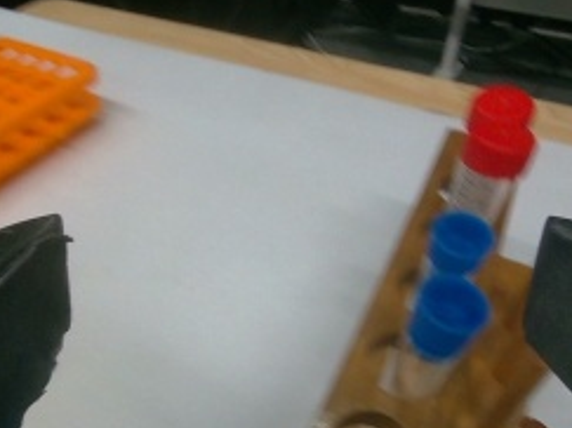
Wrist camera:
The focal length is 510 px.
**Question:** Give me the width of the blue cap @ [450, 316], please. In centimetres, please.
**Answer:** Approx. 2.0 cm

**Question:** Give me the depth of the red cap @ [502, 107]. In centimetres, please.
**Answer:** Approx. 16.9 cm

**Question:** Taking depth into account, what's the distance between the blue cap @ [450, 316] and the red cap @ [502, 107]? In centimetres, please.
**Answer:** Approx. 8.6 cm

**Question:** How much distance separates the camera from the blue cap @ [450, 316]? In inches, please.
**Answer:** Approx. 4.7 in

